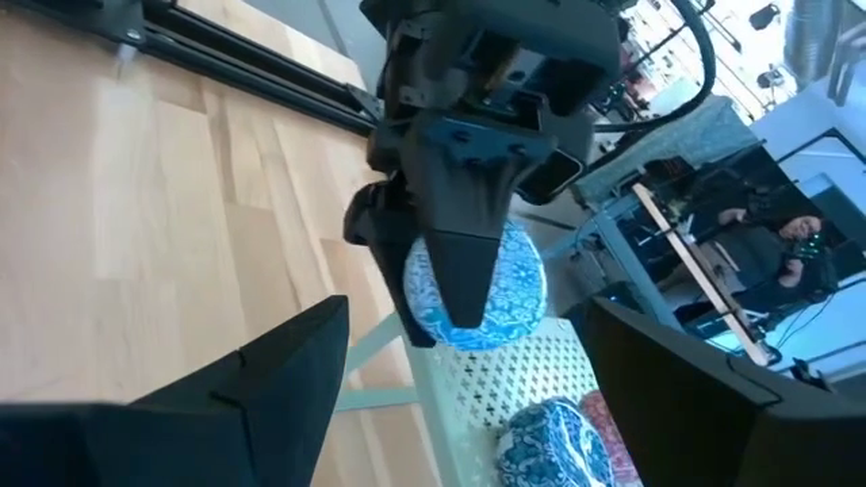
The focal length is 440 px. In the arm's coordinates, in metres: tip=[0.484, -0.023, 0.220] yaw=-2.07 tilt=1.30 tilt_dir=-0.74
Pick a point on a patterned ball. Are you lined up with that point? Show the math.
Patterned ball: pixel (551, 452)
Where the gripper would land if it went straight down: below the picture
Error right in the picture ≈ 0.124 m
Error up in the picture ≈ 0.025 m
Picture right, in the arm's axes = (cos(yaw), sin(yaw)) = (cos(-2.07), sin(-2.07)) = (-0.479, -0.878)
Picture up, in the arm's axes = (-sin(yaw), cos(yaw)) = (0.878, -0.479)
Move = error right · picture right + error up · picture up = 0.124 · (-0.479, -0.878) + 0.025 · (0.878, -0.479) = (-0.037, -0.121) m
Goal = tip + move = (0.484, -0.023) + (-0.037, -0.121) = (0.447, -0.144) m
Distance to move = √((-0.037)² + (-0.121)²) = 0.127 m
Lined up (within 0.02 m)? 0.127 ≥ 0.02, so no
